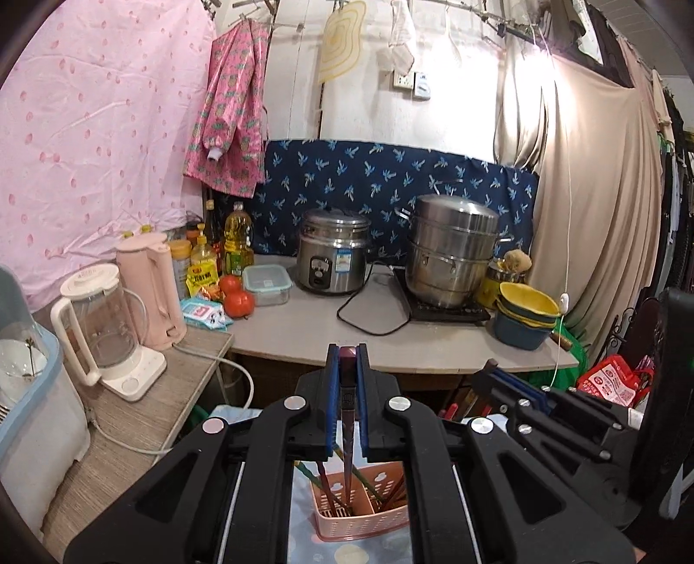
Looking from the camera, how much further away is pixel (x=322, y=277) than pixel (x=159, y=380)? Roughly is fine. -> 42 cm.
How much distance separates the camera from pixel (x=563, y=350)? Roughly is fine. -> 67 cm.
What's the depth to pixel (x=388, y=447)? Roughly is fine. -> 6 cm.
